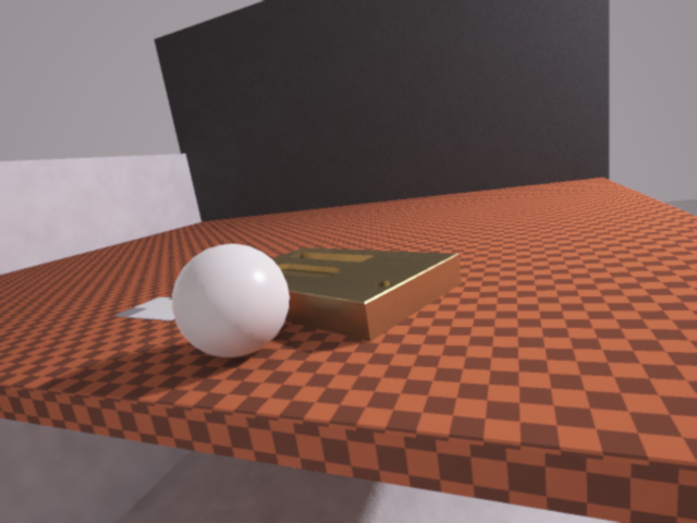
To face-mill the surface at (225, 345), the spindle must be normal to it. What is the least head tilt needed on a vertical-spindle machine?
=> 59 deg
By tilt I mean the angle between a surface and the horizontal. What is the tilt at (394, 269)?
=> 0 deg
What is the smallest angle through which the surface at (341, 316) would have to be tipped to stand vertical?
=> 0 deg
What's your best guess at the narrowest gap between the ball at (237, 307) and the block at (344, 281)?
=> 1.3 centimetres
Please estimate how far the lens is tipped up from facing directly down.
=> 77 deg
